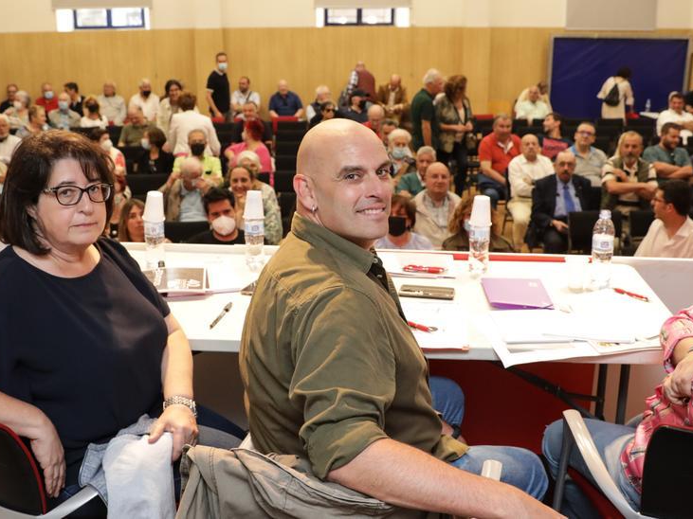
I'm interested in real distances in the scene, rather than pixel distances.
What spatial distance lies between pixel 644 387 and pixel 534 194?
368 centimetres

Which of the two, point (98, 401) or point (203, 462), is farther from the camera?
point (98, 401)

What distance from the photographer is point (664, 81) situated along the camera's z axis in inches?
577

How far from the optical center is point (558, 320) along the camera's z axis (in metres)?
2.71

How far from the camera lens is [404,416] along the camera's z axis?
1840 mm

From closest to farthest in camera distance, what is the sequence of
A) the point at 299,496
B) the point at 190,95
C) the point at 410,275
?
the point at 299,496, the point at 410,275, the point at 190,95

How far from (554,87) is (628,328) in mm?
13025

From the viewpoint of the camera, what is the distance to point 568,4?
47.5ft

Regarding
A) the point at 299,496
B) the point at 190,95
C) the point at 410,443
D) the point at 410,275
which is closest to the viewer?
the point at 299,496

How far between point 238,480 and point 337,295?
1.30 feet

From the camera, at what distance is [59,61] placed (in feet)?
48.8

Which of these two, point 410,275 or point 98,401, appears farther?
point 410,275

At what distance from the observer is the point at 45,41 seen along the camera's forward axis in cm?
1473

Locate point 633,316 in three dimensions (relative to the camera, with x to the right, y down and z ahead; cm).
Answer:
(94, 19, 276)

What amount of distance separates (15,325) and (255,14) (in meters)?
13.6

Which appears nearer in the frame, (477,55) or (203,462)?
(203,462)

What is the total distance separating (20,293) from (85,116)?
11217 mm

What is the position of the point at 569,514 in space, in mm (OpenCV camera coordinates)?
(634, 728, 2407)

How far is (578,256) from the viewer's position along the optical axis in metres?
3.47

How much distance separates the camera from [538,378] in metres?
3.00

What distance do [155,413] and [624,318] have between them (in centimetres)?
151

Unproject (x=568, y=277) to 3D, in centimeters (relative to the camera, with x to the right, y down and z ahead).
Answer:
(84, 7, 320)

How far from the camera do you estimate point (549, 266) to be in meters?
3.36
